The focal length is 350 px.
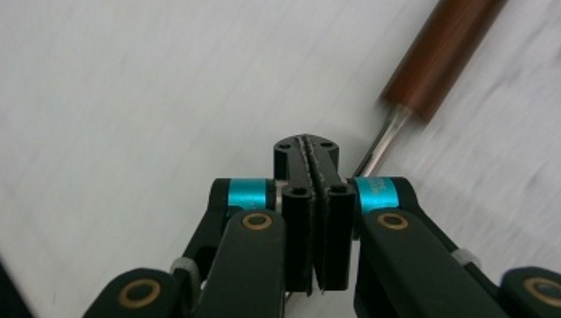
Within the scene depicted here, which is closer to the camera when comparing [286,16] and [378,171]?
[378,171]

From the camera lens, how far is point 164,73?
15.8 centimetres

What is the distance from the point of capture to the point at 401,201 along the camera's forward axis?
0.079 meters

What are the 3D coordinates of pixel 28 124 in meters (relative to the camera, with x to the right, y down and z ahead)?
(-0.139, -0.019, 0.184)

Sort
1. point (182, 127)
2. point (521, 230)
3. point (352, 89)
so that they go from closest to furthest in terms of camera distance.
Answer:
1. point (521, 230)
2. point (352, 89)
3. point (182, 127)

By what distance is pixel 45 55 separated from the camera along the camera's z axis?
0.617 ft

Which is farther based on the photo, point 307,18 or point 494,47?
point 307,18

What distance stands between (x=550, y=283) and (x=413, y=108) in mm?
67

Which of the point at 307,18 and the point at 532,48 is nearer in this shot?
the point at 532,48

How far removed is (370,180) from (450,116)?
50 millimetres

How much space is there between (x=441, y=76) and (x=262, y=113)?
64mm

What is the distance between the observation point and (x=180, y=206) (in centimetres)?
14.4

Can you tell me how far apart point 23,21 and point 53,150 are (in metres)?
0.091

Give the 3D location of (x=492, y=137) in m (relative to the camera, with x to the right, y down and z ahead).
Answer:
(0.066, -0.007, 0.110)

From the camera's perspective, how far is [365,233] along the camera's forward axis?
0.228ft

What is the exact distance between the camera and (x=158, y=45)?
162 mm

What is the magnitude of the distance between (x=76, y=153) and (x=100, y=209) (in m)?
0.034

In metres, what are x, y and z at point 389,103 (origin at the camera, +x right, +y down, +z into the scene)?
(0.037, -0.019, 0.118)

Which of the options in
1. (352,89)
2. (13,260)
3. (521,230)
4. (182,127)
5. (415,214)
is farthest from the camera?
(13,260)

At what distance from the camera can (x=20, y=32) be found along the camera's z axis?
0.200 metres

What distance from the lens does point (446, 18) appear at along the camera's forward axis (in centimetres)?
11.2

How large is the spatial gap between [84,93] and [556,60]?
0.640 feet

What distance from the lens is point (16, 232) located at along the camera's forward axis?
0.572ft
